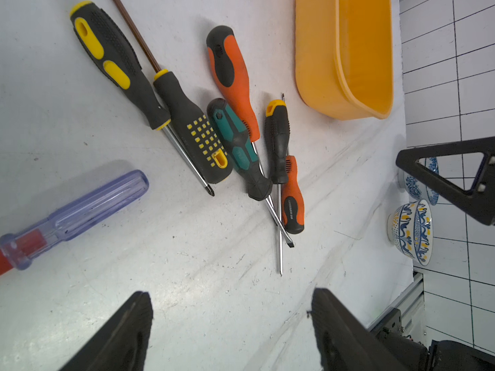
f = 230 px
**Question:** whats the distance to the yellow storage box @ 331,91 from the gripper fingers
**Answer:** ~0.253 m

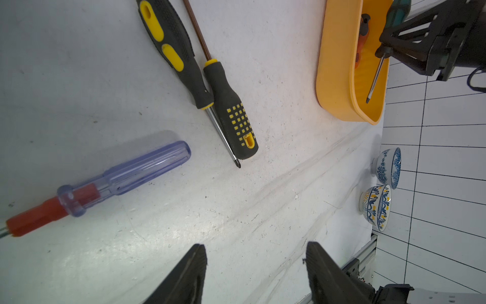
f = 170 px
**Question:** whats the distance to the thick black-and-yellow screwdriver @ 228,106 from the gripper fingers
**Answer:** ~0.113 m

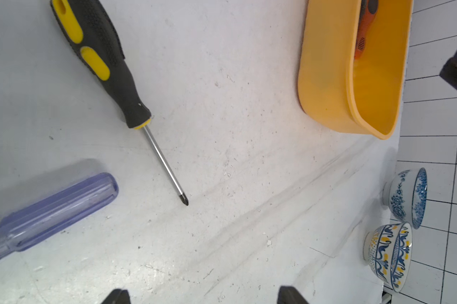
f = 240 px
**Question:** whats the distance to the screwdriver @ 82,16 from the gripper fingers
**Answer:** ~0.135 m

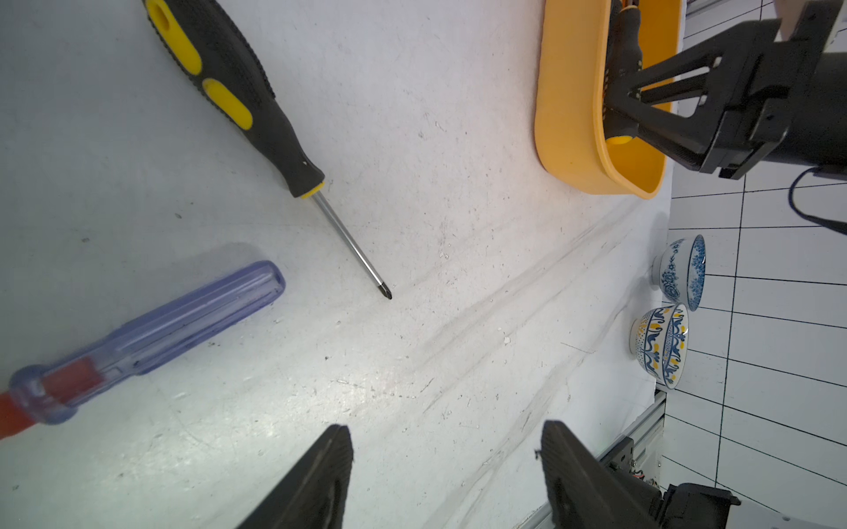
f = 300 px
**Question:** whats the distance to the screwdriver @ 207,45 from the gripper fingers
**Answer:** ~0.148 m

